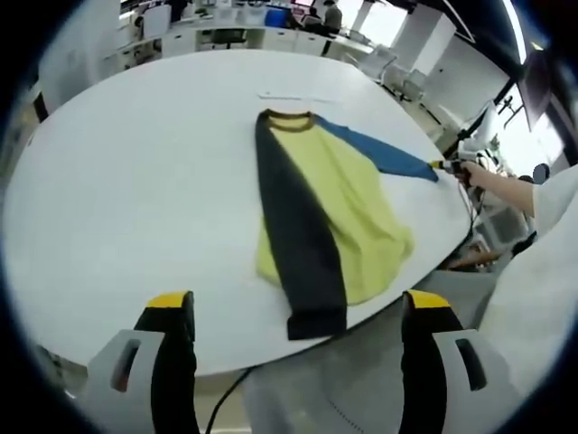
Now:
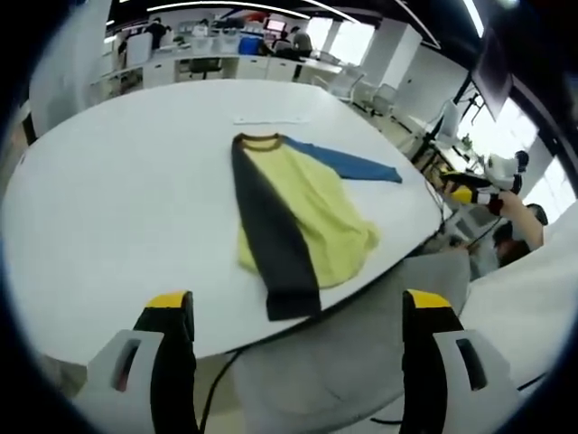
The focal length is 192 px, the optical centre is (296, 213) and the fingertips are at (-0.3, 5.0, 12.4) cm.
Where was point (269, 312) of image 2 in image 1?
[290, 331]
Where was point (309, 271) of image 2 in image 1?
[338, 285]
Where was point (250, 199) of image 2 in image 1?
[275, 191]
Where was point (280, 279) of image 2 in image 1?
[306, 295]
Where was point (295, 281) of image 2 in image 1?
[323, 297]
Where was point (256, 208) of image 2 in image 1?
[281, 202]
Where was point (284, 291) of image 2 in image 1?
[309, 309]
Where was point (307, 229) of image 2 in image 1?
[339, 232]
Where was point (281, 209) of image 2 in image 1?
[310, 205]
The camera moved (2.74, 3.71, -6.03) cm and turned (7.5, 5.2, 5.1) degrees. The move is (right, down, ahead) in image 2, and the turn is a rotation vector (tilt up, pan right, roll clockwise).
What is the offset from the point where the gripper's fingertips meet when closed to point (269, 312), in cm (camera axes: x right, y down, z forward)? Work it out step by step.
In image 1: (290, 331)
Lens distortion: too large to triangulate
Depth by eye ≈ 26.0 cm
Right of the camera ≈ -4.0 cm
Down from the camera ≈ 15.0 cm
Offset = (right, down, depth) - fingertips = (-4.0, 15.0, 26.0) - (-0.3, 5.0, 12.4) = (-3.7, 10.0, 13.6) cm
Is that point where the fingertips would close? no
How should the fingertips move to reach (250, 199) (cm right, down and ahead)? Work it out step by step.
In image 1: (275, 191)
Lens distortion: small
Without the rotation = (275, 191) rotated by (-7.5, -5.2, -5.1) degrees = (257, 219)
Shift in y = 219 - 199 = 20 px
Pixels from centre = 219 - 213 = 6 px
Depth = (focal length × move down - pixels from centre × move ahead) / shift = (192 × 3.71 - 6 × (-6.03)) / 20 = (712.32 - (-36.18)) / 20 = 748.5 / 20 = 37.4 cm
Right of the camera ≈ -9.2 cm
Down from the camera ≈ -2.7 cm
Offset = (right, down, depth) - fingertips = (-9.2, -2.7, 37.4) - (-0.3, 5.0, 12.4) = (-8.9, -7.7, 25.0) cm
Is that point where the fingertips would close? no
